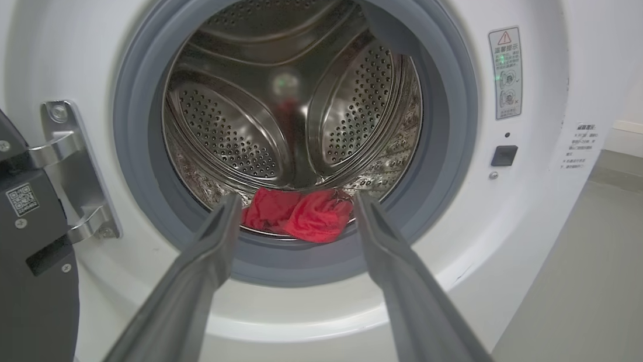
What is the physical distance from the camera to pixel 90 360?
1.182 ft

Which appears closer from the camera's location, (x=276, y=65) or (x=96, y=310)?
(x=96, y=310)

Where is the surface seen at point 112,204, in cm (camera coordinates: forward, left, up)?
(27.4, 20.9, -2.3)

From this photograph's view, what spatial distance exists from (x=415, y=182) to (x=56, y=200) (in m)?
0.35

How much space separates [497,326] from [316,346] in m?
0.26

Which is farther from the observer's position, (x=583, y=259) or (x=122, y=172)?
(x=583, y=259)

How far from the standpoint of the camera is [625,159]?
1.35 metres

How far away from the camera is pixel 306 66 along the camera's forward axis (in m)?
0.59

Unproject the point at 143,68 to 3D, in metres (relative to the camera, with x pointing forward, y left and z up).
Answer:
(0.221, 0.143, 0.090)

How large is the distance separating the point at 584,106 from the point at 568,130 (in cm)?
2.4

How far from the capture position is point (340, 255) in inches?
14.22

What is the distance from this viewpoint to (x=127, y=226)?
29.0cm

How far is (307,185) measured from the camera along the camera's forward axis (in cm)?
72.7

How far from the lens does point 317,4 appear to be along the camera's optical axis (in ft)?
1.75

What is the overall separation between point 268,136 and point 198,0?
45.2cm

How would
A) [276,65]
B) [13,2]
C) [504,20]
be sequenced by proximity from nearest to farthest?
[13,2]
[504,20]
[276,65]

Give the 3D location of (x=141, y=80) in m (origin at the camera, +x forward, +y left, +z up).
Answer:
(0.226, 0.147, 0.082)

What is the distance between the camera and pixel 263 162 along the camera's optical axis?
0.69 m

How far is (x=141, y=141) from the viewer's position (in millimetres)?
250

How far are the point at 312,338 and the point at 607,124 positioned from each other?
40.4cm

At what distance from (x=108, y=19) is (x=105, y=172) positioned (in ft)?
0.44

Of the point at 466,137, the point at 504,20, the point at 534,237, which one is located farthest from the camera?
the point at 534,237

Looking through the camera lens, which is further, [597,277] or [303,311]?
[597,277]
